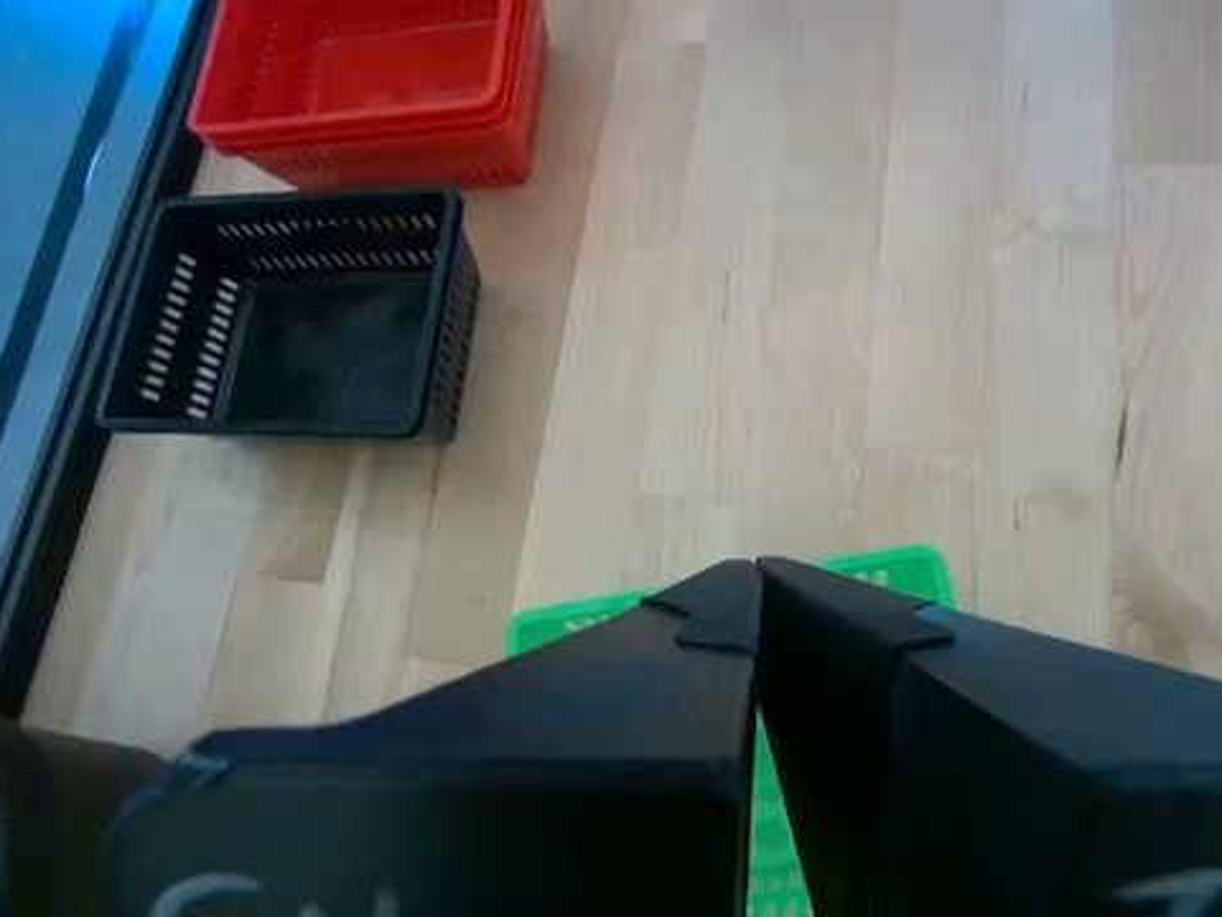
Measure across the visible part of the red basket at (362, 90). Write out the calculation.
Real size ≈ 16.0 cm
Edge pixels: (197, 94), (538, 94)
Size in pixels = 538 - 197 = 341 px
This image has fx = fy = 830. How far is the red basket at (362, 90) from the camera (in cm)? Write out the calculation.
Depth = focal length * real size / size in pixels = 830 * 16.0 / 341 = 38.9 cm
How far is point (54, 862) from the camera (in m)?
0.288
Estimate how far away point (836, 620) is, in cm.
7.6
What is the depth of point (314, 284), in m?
0.405
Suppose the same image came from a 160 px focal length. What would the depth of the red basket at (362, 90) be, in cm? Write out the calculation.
Depth = focal length * real size / size in pixels = 160 * 16.0 / 341 = 7.5 cm
